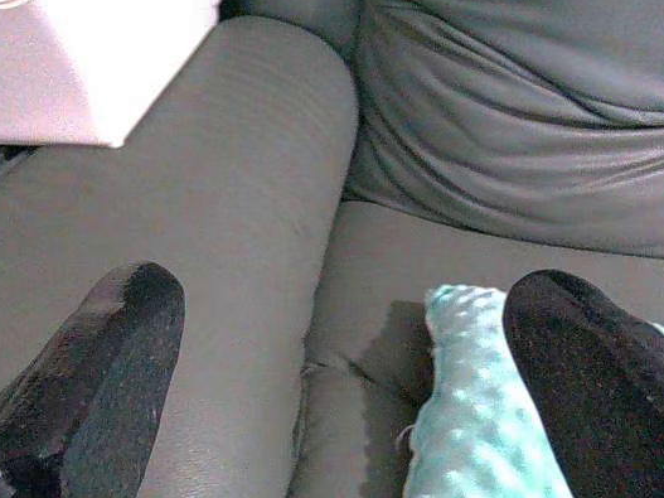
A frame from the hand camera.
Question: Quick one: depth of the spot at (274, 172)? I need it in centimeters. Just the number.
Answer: 43

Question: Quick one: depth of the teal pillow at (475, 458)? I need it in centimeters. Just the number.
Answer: 30

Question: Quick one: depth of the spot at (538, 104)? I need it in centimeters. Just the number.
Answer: 57

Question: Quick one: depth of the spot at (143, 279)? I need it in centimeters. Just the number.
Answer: 9

